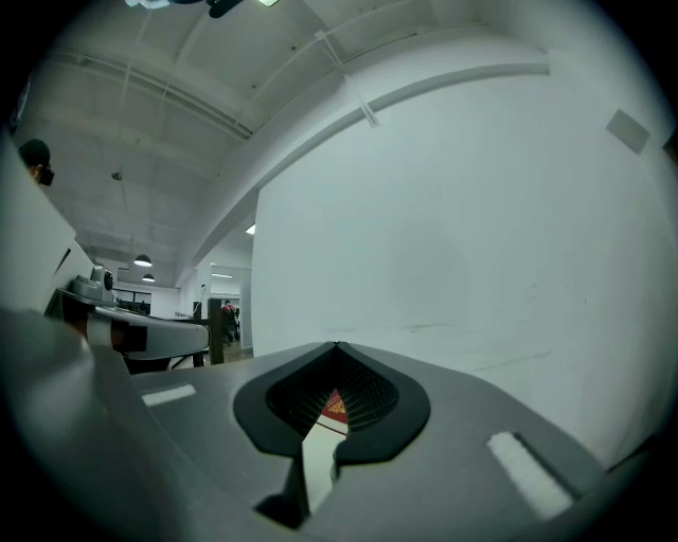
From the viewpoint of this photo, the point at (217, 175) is 235.0 centimetres away.
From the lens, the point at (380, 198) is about 57.1 centimetres away.
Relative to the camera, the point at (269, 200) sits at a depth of 104.0 centimetres.
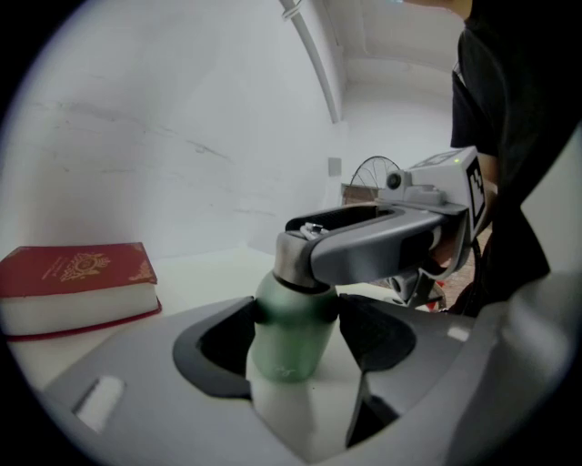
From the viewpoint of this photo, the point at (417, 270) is 9.6 centimetres away.
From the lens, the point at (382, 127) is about 121.4 centimetres away.
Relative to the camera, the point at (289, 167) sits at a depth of 68.5 centimetres.
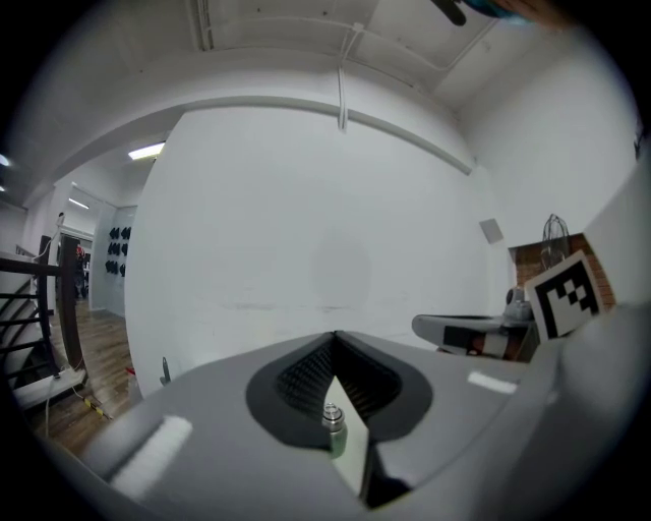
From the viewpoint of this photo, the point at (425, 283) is 69.6 centimetres away.
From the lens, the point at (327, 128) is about 67.9 centimetres away.
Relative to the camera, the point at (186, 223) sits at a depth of 48.6 centimetres.
